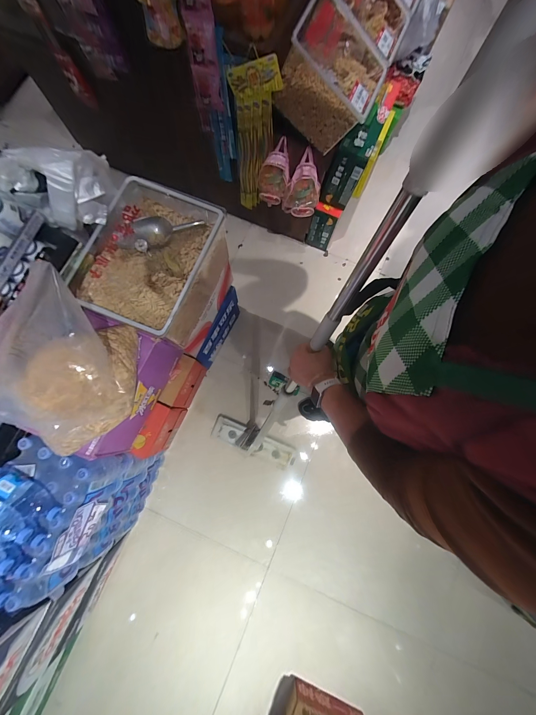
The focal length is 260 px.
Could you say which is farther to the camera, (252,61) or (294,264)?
(294,264)

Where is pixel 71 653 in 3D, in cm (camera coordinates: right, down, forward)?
(-80.1, 120.7, 107.0)

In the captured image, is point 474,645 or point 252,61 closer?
point 252,61

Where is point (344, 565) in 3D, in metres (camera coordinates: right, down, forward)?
(0.359, 0.976, 1.231)

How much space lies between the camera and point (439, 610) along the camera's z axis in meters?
1.193

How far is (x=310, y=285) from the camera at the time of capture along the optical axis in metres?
1.472

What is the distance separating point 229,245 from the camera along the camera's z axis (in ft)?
4.880

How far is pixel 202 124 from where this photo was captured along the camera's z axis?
104.2 centimetres

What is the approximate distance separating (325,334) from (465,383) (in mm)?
304

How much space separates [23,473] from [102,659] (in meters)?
1.016

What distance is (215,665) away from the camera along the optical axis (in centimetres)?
112.4

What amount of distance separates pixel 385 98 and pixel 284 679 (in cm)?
236.9

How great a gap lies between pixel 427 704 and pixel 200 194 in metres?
2.526

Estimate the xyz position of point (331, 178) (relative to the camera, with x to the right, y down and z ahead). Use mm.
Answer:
(267, -752, 1101)

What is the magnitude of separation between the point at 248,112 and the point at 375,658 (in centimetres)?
227.1

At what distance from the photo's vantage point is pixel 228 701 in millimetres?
1095

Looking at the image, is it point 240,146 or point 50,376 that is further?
point 240,146

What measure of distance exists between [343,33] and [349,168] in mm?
350

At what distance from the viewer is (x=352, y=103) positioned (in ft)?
2.613

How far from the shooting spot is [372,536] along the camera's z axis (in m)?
1.270

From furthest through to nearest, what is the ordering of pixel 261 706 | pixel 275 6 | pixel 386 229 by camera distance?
pixel 261 706, pixel 275 6, pixel 386 229

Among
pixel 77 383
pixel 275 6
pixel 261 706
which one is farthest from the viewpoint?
pixel 261 706

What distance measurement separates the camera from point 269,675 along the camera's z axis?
1116 mm
